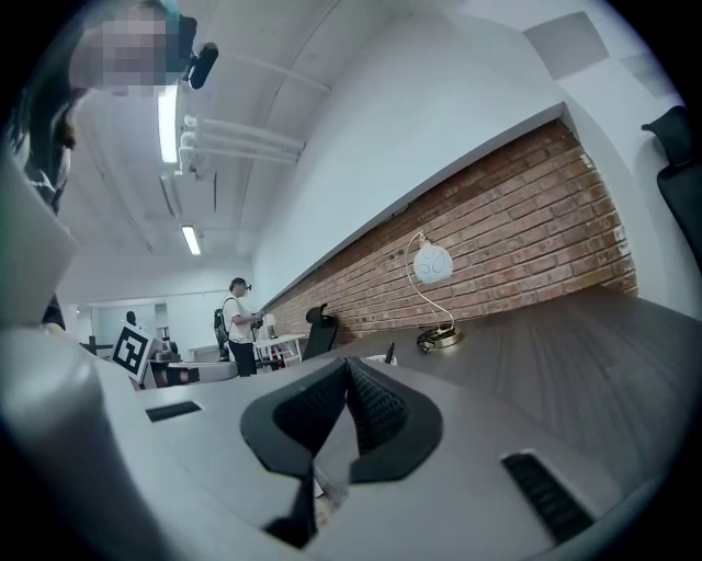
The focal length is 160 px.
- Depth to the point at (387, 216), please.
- ~96 cm
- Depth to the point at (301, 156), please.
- ~167 cm
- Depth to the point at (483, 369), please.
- ~28 cm
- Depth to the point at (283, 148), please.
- ~159 cm
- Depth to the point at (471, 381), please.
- ~26 cm
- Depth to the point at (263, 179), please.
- ~221 cm
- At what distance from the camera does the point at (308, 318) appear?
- ~155 cm
